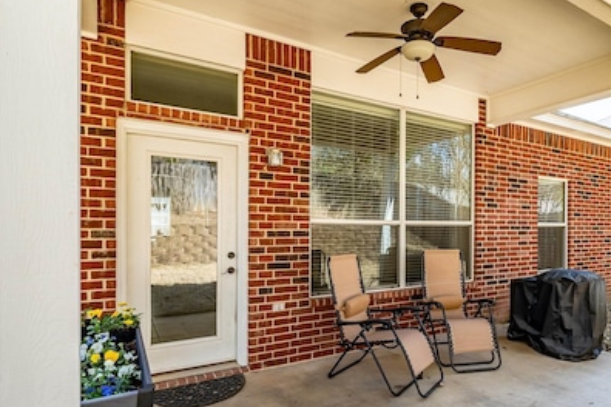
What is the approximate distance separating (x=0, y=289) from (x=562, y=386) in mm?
3619

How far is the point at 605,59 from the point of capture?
371 cm

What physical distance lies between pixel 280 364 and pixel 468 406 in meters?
1.70

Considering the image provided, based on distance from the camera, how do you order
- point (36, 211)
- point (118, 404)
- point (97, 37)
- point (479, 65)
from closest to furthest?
point (36, 211) < point (118, 404) < point (97, 37) < point (479, 65)

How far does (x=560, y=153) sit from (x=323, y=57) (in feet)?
14.0

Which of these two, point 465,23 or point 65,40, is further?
point 465,23

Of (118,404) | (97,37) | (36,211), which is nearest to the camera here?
(36,211)

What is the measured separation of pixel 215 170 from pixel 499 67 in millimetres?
3027

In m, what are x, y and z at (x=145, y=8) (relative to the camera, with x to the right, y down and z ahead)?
(-1.16, -1.45, 3.39)

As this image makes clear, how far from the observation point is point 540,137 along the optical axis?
5.63 metres

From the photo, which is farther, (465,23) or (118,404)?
(465,23)

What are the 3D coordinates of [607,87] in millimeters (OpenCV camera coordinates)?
(3013, -1161, 3729)

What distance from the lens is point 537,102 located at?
14.5 feet

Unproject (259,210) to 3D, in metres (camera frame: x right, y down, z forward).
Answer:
(-0.37, 0.08, 3.64)

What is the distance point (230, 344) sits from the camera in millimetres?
3583

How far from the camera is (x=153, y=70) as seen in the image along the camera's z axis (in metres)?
3.45

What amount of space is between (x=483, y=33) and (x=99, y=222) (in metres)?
3.40

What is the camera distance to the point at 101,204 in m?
3.14

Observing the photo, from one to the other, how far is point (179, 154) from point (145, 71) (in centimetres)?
66

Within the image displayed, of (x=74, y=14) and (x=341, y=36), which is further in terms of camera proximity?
(x=341, y=36)

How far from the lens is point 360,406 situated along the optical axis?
110 inches

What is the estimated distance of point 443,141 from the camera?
4.82 meters

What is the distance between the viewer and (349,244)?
4176 millimetres
